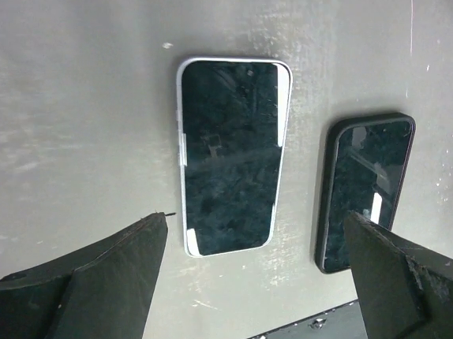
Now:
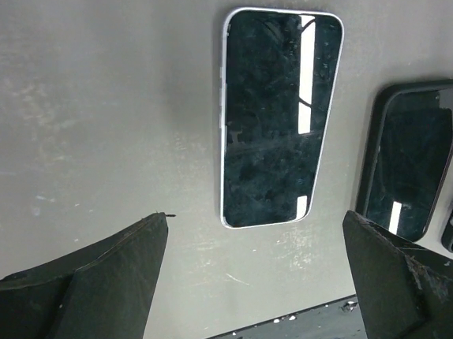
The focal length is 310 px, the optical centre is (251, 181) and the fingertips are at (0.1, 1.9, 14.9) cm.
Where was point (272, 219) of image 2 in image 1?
[236, 247]
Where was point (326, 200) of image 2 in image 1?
[287, 226]
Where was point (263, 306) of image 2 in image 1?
[232, 328]
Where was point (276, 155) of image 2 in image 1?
[236, 188]
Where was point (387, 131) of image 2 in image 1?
[341, 161]
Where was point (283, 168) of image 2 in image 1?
[243, 199]
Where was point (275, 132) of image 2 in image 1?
[233, 167]
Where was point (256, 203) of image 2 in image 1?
[218, 232]
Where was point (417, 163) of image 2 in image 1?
[372, 188]
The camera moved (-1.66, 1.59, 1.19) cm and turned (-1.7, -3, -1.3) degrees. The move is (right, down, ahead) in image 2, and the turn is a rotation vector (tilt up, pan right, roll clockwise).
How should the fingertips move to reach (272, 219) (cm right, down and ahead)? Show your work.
Match in image 1: (236, 247)
Lens distortion: small
Without the rotation = (236, 247) rotated by (1.7, 3, 1.3) degrees = (251, 237)
Parallax in x = 251 - 272 = -21 px
Pixels from centre = 251 - 251 = 0 px
Depth = (focal length × move right - pixels from centre × move ahead) / parallax = (310 × (-1.66) - 0 × 1.19) / (-21) = (-514.6 - 0) / (-21) = -514.6 / (-21) = 24.5 cm
Right of the camera = (x - centre x) × depth / focal length = (272 - 251) × 24.5 / 310 = 1.7 cm
Down from the camera = (y - centre y) × depth / focal length = (219 - 181) × 24.5 / 310 = 3.0 cm
From the fingertips = (right, down, depth) - fingertips = (1.7, 3.0, 24.5) - (0.1, 1.9, 14.9) = (1.6, 1.1, 9.6) cm
Would closing now pinch that exact spot? no
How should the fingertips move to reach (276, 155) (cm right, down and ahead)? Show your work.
Match in image 1: (236, 188)
Lens distortion: small
Without the rotation = (236, 188) rotated by (1.7, 3, 1.3) degrees = (252, 179)
Parallax in x = 252 - 276 = -24 px
Pixels from centre = 252 - 251 = 1 px
Depth = (focal length × move right - pixels from centre × move ahead) / parallax = (310 × (-1.66) - 1 × 1.19) / (-24) = (-514.6 - 1.19) / (-24) = -515.79 / (-24) = 21.5 cm
Right of the camera = (x - centre x) × depth / focal length = (276 - 251) × 21.5 / 310 = 1.7 cm
Down from the camera = (y - centre y) × depth / focal length = (155 - 181) × 21.5 / 310 = -1.8 cm
From the fingertips = (right, down, depth) - fingertips = (1.7, -1.8, 21.5) - (0.1, 1.9, 14.9) = (1.6, -3.7, 6.6) cm
Would closing now pinch that exact spot? no
